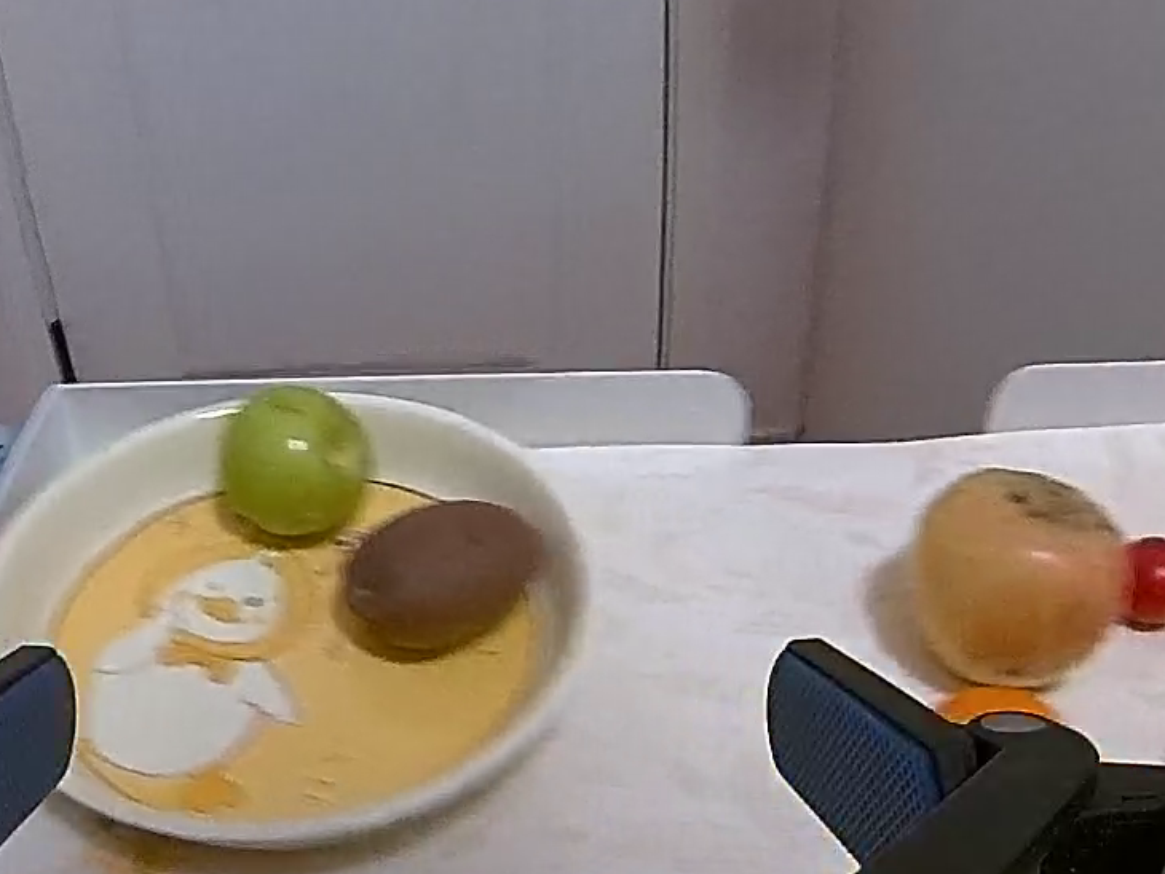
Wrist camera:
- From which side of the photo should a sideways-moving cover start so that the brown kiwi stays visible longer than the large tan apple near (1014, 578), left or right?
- Right
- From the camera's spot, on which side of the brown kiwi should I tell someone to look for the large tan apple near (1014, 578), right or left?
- Right
